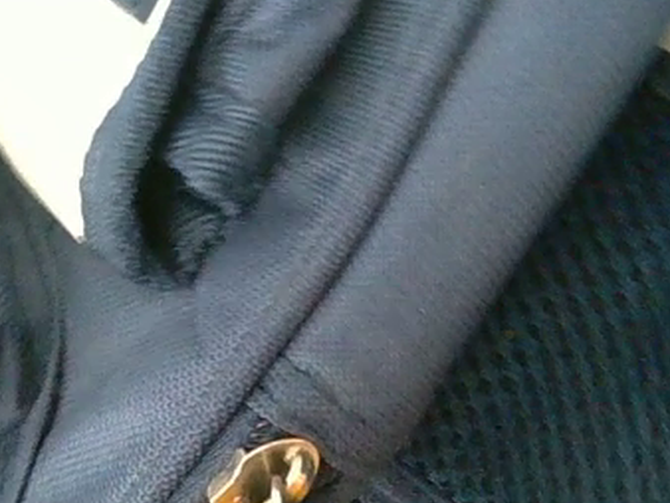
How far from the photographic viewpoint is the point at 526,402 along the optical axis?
0.399ft

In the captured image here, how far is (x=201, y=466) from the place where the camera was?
107mm

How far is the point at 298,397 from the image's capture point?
0.102 metres

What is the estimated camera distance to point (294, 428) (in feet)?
0.335

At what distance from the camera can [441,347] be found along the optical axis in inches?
3.96

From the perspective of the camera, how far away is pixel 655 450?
0.119 metres

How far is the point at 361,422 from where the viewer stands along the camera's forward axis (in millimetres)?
103

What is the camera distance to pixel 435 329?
100mm

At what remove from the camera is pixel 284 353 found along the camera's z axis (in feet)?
0.331
